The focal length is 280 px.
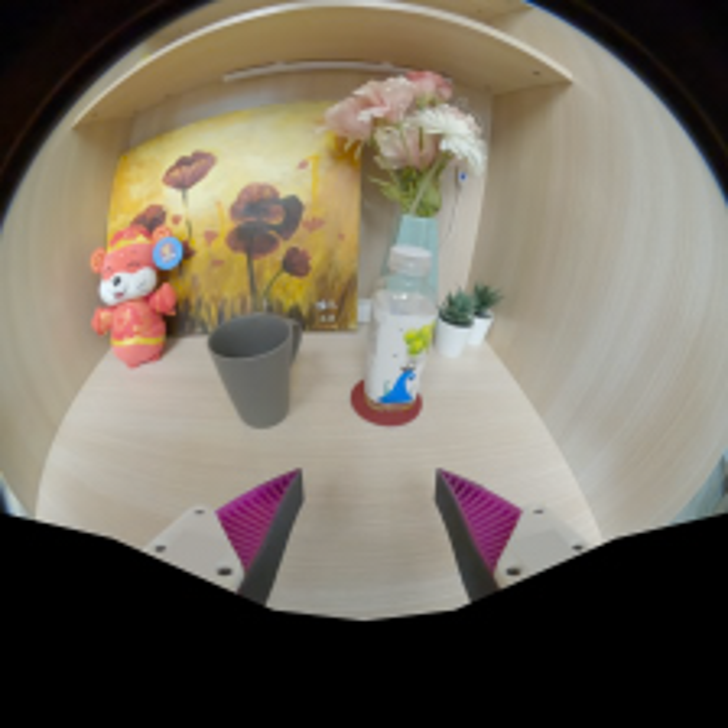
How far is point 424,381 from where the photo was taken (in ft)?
1.28

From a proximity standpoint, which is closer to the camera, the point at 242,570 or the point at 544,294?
the point at 242,570

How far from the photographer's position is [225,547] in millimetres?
72

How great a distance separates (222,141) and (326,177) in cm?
19.9

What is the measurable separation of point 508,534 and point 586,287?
30.8 cm

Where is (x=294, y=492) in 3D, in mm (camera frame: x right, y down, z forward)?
(-36, 66, 131)

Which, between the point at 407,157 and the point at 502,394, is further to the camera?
the point at 502,394

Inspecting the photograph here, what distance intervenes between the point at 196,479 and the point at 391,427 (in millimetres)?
224

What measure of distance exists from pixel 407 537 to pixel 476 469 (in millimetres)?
110

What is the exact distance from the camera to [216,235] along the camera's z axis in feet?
1.22

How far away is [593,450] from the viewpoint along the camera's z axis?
0.23 meters

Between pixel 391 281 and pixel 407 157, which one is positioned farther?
pixel 407 157

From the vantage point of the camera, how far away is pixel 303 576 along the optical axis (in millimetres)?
177

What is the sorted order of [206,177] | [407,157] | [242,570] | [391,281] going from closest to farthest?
[242,570] < [391,281] < [407,157] < [206,177]

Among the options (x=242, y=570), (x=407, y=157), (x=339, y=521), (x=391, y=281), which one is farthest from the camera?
(x=407, y=157)

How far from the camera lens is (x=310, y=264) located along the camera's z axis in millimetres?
413

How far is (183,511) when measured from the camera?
0.20 metres

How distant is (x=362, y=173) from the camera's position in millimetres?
401

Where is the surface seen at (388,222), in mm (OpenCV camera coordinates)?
(42, -248, 459)

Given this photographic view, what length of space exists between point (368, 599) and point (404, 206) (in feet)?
1.43

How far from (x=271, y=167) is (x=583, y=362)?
507mm

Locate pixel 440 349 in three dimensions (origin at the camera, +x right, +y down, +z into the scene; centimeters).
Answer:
(12.2, -2.2, 44.8)

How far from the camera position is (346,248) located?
0.41 metres
